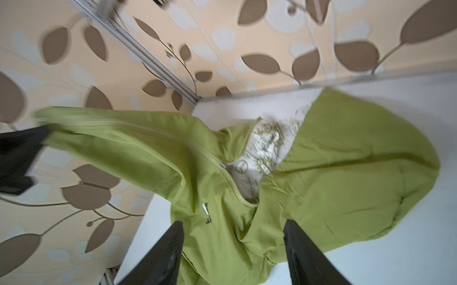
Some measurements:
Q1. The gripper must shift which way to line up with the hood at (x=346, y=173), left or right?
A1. Right, no doubt.

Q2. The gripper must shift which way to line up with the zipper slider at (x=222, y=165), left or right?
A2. Left, no doubt.

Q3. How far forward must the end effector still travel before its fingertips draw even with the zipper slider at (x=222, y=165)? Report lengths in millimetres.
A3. About 239 mm, forward only.

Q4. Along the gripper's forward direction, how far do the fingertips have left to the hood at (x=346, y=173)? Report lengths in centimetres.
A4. Around 14.2 cm to go.

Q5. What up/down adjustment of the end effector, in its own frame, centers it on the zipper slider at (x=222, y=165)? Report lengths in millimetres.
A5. Shift 127 mm down.

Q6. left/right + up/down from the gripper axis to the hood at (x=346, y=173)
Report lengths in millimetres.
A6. Shift 182 mm right and 74 mm down.

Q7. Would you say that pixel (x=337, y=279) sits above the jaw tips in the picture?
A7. No.

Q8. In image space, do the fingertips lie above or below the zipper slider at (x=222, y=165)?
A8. In the picture, the fingertips are below the zipper slider at (x=222, y=165).

